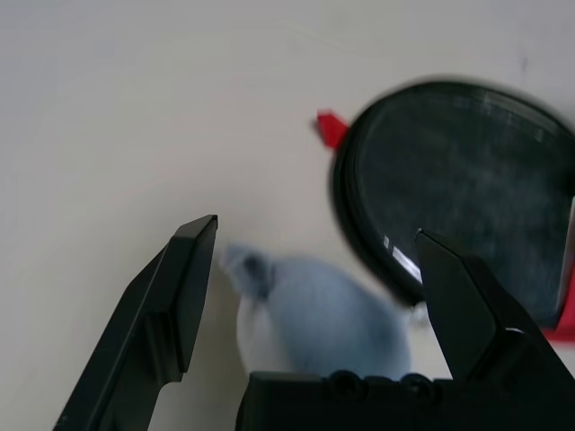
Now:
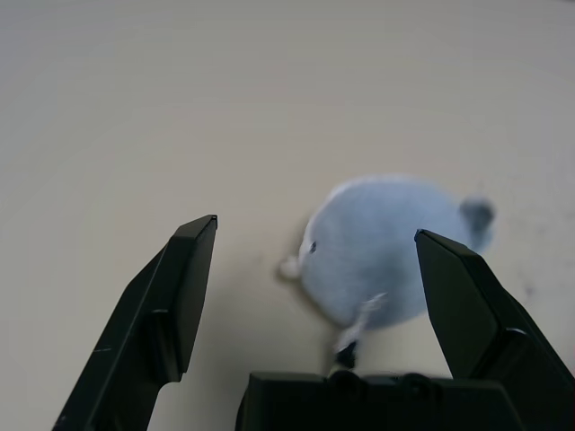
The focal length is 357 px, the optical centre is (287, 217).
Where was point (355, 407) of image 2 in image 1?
on the gripper
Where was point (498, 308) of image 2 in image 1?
on the gripper
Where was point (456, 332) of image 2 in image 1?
on the gripper
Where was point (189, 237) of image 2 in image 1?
on the gripper
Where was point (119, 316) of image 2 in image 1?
on the gripper
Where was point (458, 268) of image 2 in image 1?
on the gripper
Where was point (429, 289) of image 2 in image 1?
on the gripper
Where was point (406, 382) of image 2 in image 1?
on the gripper
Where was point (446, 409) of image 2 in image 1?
on the gripper
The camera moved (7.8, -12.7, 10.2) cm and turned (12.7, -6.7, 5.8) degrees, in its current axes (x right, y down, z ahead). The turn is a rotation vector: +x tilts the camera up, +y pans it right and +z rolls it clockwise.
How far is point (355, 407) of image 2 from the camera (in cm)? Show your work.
Same point in image 1: it moves with the camera, so can't triangulate
Depth ≈ 5.7 cm
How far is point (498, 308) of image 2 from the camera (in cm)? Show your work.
Same point in image 1: it moves with the camera, so can't triangulate
Depth ≈ 8.3 cm
